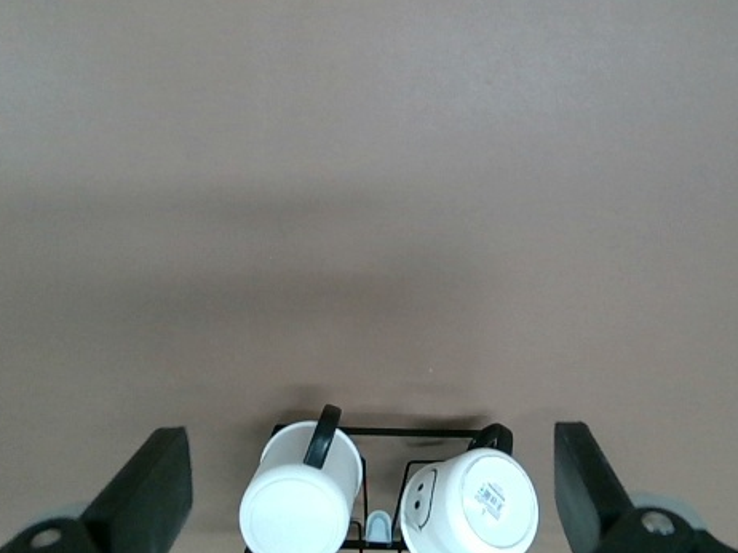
alignment offset from the tool axis to the cup at column 302, row 491 (m)	left 0.075, down 0.201
estimated depth of the cup at column 302, row 491 (m)	0.490
